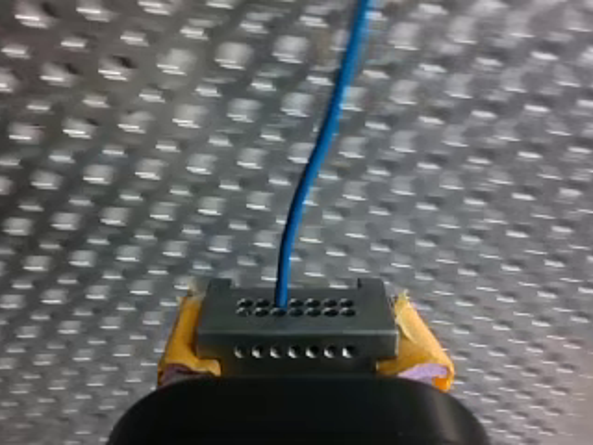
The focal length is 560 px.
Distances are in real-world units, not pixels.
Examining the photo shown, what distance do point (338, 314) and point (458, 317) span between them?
181mm

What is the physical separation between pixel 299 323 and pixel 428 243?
150 millimetres

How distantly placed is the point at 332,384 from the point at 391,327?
0.112ft

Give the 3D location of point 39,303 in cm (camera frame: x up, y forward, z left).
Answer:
(-3.7, 25.3, 11.7)

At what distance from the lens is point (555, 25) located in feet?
0.646

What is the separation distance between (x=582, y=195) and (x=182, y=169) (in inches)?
6.60

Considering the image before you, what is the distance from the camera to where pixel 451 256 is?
25.6 centimetres

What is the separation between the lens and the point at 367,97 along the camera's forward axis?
207 mm

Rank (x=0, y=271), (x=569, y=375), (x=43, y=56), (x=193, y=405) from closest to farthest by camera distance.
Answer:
(x=193, y=405) < (x=43, y=56) < (x=0, y=271) < (x=569, y=375)

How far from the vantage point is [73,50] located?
0.188m

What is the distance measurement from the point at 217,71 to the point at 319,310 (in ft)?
0.367

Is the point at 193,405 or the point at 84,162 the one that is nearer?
the point at 193,405

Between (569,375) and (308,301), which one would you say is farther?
(569,375)

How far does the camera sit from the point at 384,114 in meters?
0.211

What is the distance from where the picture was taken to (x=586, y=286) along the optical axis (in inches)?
10.76

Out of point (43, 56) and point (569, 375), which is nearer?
point (43, 56)

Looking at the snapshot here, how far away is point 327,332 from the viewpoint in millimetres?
110

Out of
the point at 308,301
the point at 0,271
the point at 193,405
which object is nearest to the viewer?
the point at 193,405

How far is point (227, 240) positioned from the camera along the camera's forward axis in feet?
0.790

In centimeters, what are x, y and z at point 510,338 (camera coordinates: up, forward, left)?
(-6.0, 29.1, -11.1)

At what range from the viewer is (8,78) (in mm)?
193

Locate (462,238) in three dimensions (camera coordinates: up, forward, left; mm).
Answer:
(-7, 250, -74)

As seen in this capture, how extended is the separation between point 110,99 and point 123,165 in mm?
27
